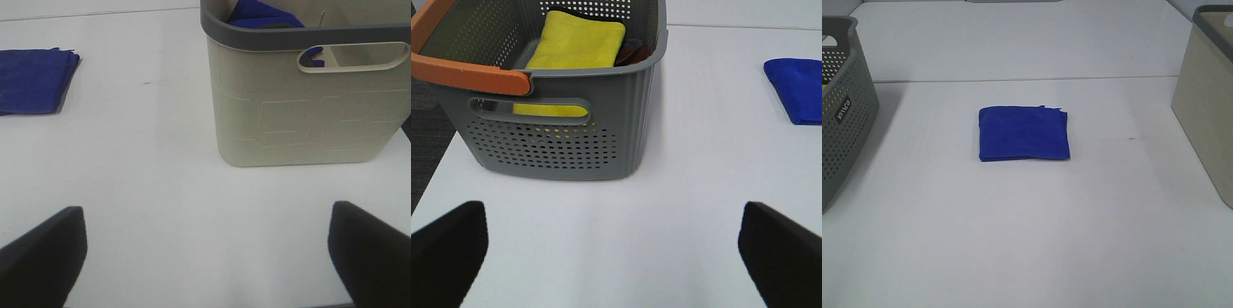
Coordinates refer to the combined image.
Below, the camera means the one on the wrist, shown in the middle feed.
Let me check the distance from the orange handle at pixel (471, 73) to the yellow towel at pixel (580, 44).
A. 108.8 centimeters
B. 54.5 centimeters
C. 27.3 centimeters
C
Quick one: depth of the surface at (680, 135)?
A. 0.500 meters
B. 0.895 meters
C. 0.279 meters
A
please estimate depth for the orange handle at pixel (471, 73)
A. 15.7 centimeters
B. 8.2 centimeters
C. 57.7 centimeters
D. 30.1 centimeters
D
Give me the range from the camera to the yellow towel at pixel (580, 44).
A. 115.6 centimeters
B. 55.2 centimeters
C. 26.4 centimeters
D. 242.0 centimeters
B
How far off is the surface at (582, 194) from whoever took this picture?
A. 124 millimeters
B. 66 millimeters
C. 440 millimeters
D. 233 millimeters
C
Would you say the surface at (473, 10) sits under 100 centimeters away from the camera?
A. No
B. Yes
B
